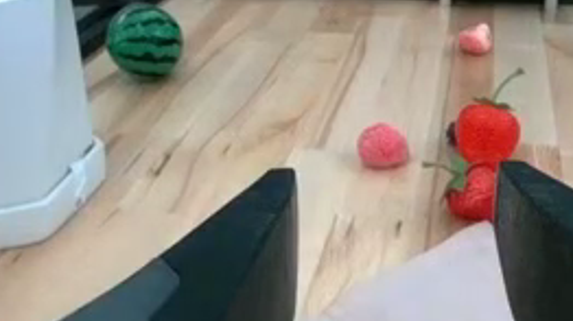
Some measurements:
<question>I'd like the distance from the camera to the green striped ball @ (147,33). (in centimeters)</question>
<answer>57.2 cm.</answer>
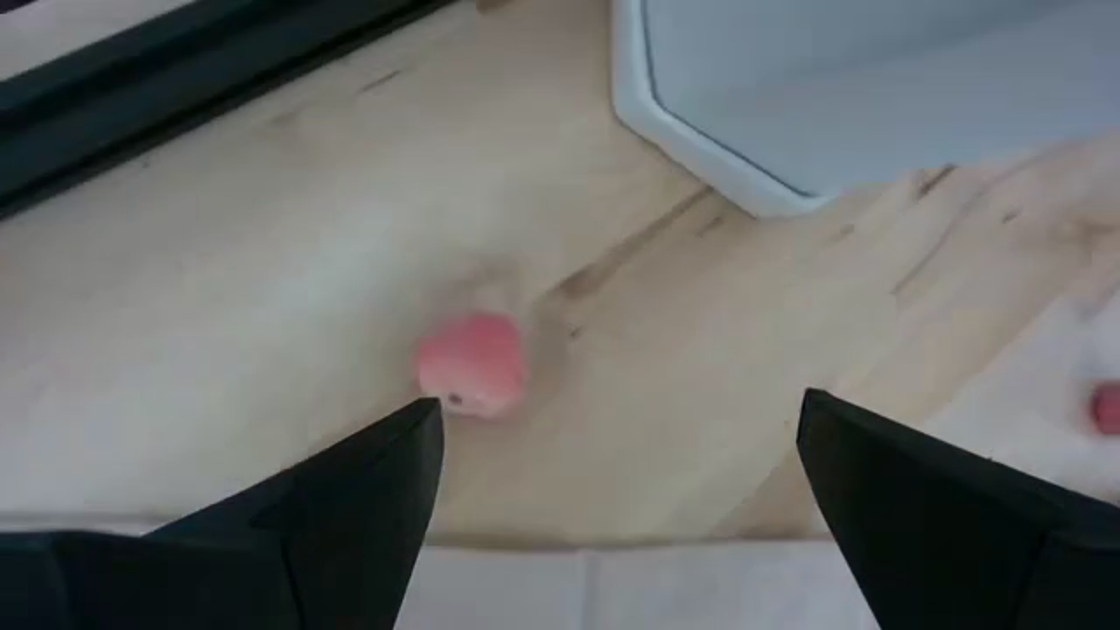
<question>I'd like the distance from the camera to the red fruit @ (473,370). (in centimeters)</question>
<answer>15.8 cm.</answer>
